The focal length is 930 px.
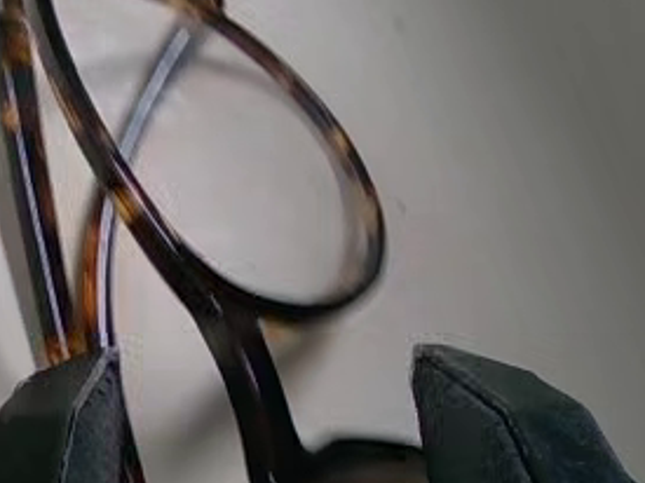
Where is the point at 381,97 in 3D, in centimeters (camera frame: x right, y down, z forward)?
(0.7, -1.9, 12.6)

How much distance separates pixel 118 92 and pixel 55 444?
2.04 inches

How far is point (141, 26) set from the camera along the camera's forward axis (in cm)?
12.1

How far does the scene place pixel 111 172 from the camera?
0.350 feet

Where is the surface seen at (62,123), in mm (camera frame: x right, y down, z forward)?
(-32, -15, 111)

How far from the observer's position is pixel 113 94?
0.379 ft

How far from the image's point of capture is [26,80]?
0.367 ft

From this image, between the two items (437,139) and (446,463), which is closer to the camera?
(446,463)

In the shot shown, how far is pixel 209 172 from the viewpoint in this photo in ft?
0.376

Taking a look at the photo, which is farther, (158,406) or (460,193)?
(460,193)

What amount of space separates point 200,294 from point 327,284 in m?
0.015

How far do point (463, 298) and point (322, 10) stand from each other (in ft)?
0.147

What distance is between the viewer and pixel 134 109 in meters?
0.116

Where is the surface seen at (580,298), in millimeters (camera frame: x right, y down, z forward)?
(31, 7, 118)

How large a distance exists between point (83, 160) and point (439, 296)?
0.150 ft

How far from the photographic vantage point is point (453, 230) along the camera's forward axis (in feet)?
0.391

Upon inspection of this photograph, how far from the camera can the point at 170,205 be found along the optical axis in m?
0.111

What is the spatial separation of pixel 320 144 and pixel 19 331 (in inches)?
1.77

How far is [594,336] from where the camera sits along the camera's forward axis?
11.6cm

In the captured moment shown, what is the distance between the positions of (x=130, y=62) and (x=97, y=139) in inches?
0.63

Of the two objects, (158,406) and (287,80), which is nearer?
(158,406)
